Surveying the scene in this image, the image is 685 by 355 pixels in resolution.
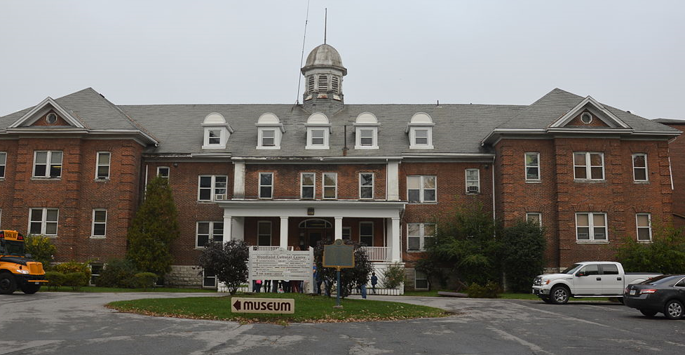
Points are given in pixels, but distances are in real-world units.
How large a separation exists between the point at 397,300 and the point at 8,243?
16085 millimetres

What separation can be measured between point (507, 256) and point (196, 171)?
17.7 m

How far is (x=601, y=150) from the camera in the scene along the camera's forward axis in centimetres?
3283

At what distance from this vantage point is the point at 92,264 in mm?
32946

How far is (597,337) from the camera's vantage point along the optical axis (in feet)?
47.7

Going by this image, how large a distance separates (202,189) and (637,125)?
80.8 ft

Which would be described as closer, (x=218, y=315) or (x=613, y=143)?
(x=218, y=315)

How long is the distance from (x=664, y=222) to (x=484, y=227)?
9.51 meters

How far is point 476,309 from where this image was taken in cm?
2166

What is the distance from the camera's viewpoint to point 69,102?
117 ft

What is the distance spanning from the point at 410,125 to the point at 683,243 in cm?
1507

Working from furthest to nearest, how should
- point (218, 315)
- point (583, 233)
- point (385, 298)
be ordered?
point (583, 233) > point (385, 298) > point (218, 315)

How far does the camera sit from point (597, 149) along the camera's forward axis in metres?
32.8

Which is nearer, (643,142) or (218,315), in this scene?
(218,315)

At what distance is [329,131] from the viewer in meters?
36.2

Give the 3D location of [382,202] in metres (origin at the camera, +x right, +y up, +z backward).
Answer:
(2.05, -1.28, -31.93)

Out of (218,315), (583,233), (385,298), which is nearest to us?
(218,315)

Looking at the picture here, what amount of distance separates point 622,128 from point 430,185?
10.4m

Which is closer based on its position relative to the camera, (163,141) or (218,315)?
(218,315)

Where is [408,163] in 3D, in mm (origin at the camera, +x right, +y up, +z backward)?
(3736, 779, -35277)

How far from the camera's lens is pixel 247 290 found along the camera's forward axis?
28462mm

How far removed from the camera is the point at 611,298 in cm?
2631

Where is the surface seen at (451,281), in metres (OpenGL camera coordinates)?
(5.81, -5.57, -33.44)
